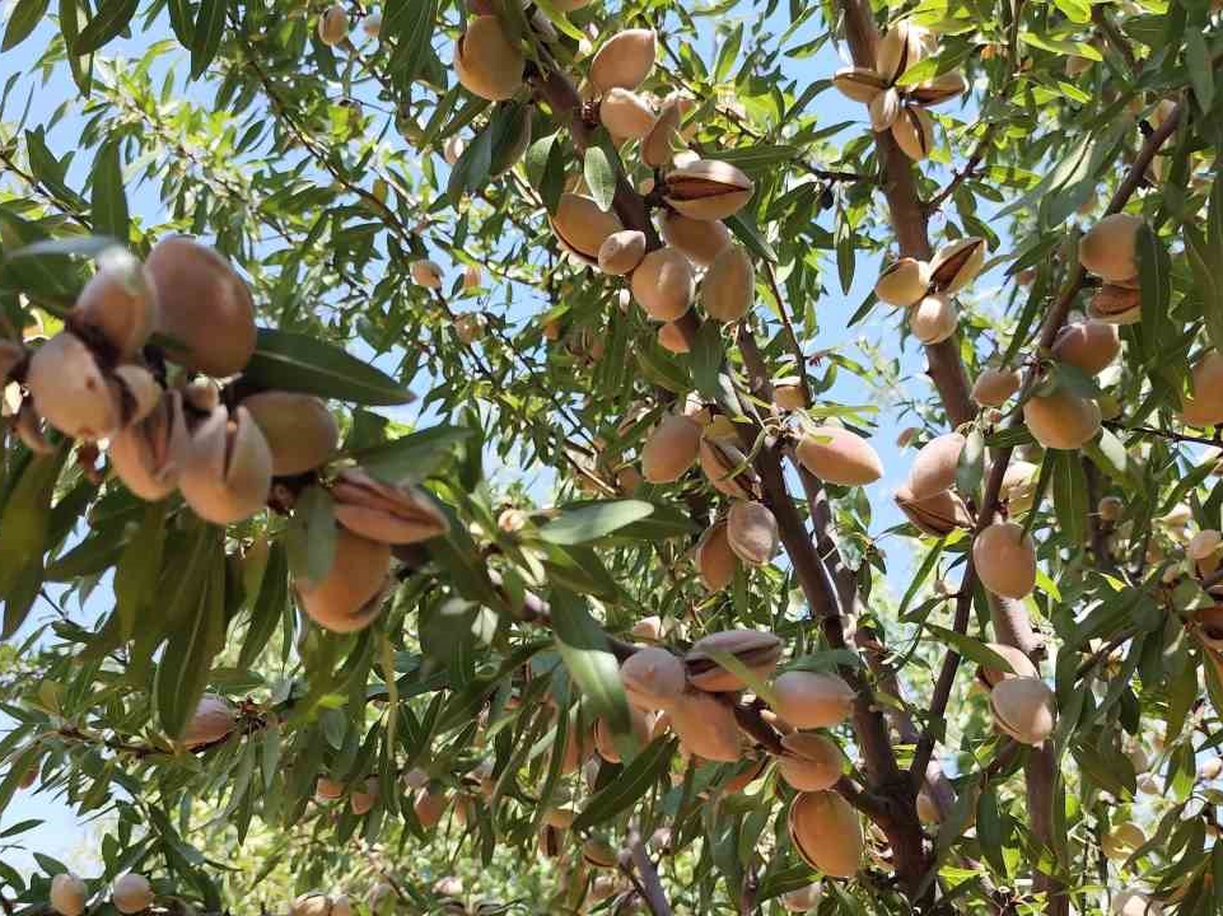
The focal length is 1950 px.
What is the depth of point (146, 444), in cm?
48.1
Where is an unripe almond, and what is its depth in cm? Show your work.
Location: (202, 307)
Opposite edges: (168, 239), (236, 372)
Apparent size = sqrt((236 - 168)^2 + (372 - 239)^2) = 149 px
True size ≈ 4.0 cm
Depth = focal length * true size / apparent size = 1950 * 4.0 / 149 = 52.3 cm
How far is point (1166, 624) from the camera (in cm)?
78.1
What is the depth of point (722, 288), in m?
0.858
